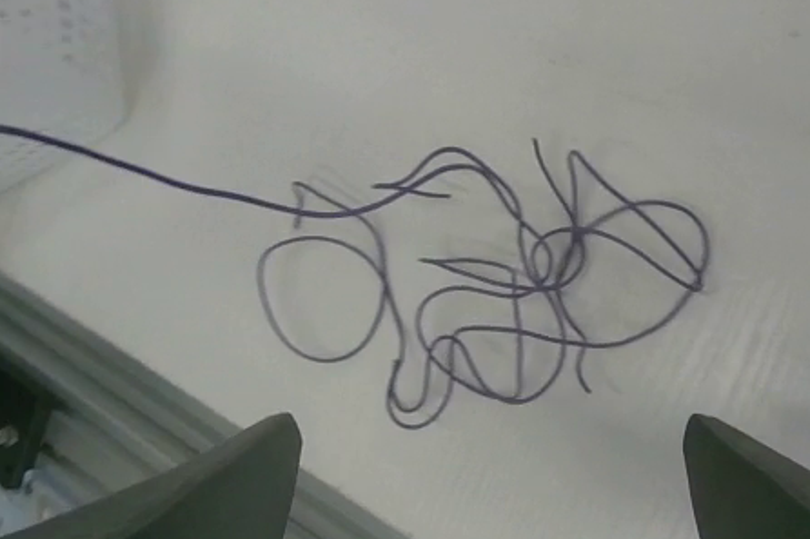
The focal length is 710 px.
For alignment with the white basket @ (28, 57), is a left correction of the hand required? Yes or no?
yes
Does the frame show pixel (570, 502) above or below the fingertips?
below
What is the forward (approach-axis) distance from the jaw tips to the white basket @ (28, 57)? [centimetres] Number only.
24.8
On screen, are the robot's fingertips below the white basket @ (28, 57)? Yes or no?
yes
